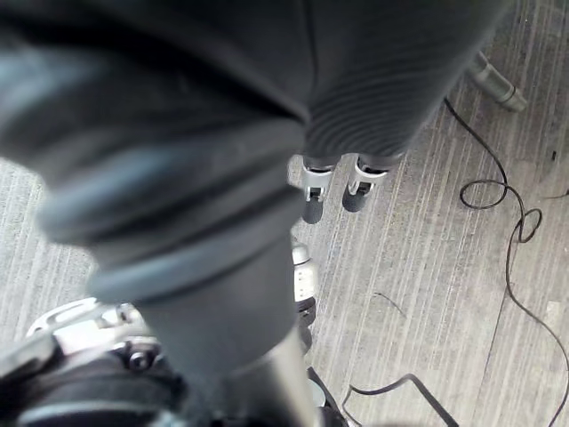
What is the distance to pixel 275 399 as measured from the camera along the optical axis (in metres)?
0.079

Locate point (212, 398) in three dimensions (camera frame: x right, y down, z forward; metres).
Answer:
(-0.018, 0.048, 0.074)

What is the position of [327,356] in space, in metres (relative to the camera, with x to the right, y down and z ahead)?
(0.109, 0.286, 0.584)

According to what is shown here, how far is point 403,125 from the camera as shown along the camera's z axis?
0.260ft

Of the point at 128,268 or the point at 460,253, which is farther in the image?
the point at 460,253

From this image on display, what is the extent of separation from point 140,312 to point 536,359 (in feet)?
3.031

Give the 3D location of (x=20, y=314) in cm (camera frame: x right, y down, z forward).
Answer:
(-47.1, 16.6, 48.9)

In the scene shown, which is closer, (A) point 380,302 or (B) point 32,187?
(B) point 32,187

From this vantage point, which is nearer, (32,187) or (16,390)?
(16,390)

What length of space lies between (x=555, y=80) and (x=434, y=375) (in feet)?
2.239

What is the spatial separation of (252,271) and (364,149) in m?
0.061

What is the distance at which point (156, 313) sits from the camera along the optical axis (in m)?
0.060

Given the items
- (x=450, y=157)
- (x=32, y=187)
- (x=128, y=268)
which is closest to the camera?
(x=128, y=268)

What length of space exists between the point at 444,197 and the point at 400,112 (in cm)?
62.0

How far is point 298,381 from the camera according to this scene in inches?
3.18

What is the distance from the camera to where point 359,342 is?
0.589 m

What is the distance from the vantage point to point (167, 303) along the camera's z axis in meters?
0.058

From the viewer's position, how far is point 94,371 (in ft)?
0.309

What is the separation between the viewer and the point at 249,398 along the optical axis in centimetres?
7.5

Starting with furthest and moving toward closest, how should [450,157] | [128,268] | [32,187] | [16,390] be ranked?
[450,157] > [32,187] > [16,390] > [128,268]

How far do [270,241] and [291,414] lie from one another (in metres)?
0.058

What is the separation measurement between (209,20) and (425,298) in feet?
2.239

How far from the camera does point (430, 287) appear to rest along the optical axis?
60.1 centimetres
